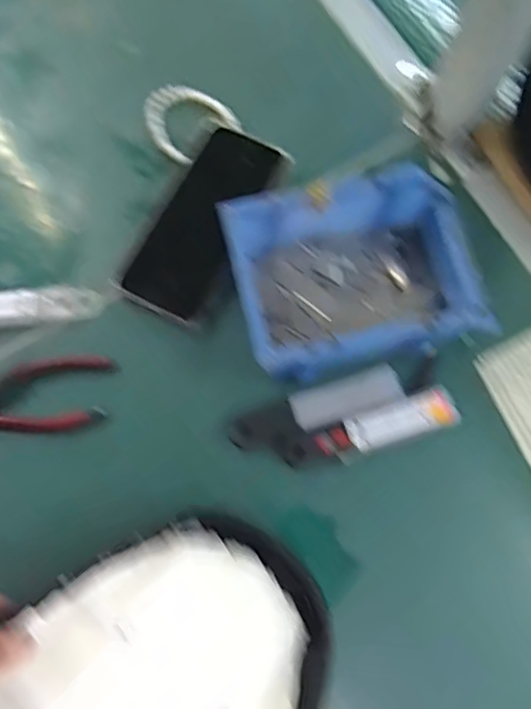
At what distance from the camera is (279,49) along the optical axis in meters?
0.53

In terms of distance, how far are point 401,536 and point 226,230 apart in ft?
1.22

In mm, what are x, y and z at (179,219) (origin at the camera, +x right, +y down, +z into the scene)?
(-68, -106, 478)

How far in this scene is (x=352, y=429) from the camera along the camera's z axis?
438 mm

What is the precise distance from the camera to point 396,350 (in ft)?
1.49

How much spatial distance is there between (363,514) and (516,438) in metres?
0.22

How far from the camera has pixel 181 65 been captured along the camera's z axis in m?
0.53

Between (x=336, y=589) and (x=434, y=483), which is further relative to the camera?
(x=434, y=483)

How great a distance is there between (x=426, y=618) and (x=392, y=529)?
8.9cm

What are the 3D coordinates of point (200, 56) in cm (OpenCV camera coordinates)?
(-5.7, -26.0, 53.0)

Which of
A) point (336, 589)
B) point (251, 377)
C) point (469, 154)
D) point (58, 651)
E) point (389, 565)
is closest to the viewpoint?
point (58, 651)

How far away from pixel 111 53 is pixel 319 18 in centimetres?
18.4

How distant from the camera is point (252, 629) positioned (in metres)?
0.35

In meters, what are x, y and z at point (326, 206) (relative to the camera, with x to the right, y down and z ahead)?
(0.043, -0.105, 0.434)

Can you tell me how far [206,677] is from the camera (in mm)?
343

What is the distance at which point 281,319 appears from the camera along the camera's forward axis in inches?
17.74

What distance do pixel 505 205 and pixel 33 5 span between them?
46.4cm

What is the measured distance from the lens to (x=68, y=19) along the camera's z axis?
1.818 ft

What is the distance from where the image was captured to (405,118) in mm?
528

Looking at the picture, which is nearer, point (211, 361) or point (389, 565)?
point (211, 361)

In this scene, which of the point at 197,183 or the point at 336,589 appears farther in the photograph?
the point at 197,183

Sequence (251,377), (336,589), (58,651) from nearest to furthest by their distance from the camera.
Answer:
(58,651) → (336,589) → (251,377)

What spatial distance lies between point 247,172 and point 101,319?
167 millimetres
